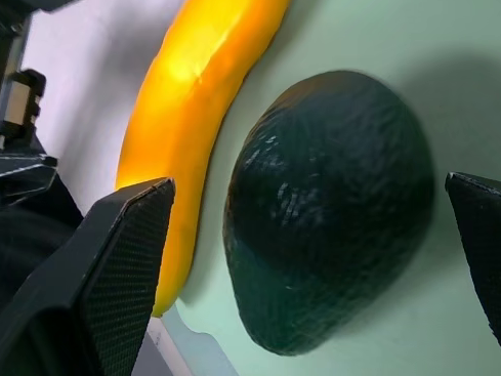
I need the width of the avocado at pixel x=332, y=206. No need to be exact.
7cm

